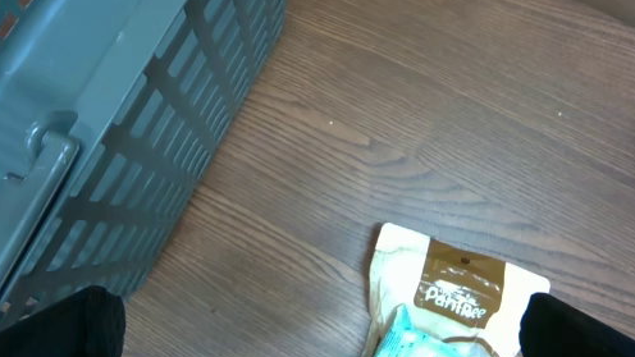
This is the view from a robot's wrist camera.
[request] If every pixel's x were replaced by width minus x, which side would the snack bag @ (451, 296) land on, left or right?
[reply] left
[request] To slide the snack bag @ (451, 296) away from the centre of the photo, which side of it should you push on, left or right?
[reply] left
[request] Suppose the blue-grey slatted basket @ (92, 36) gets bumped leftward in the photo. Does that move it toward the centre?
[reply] no
